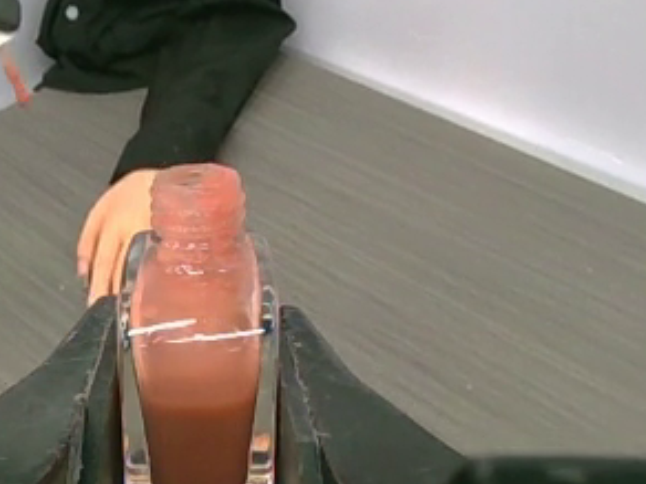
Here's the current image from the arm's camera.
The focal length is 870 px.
- Please give distance of the spot at column 461, row 277 from the spot at column 94, row 396. (Unit: cm)
- 58.0 cm
- Estimate how far from the lens the spot at column 271, row 409 is. (Unit: cm)
- 11.5 cm
- Between the spot at column 138, row 85 and the spot at column 94, row 396, which is further from where the shot was taken?
- the spot at column 138, row 85
